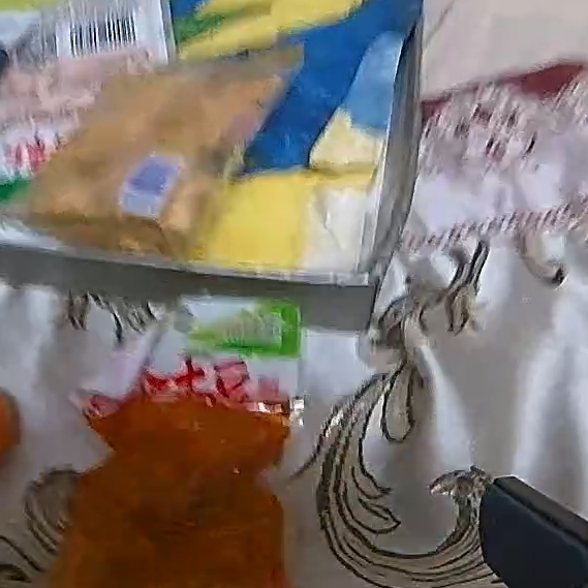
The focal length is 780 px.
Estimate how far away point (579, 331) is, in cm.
26.1
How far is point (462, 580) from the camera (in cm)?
19.7
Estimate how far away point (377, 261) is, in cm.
25.0
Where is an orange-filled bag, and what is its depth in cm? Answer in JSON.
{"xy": [172, 553], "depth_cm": 20.4}
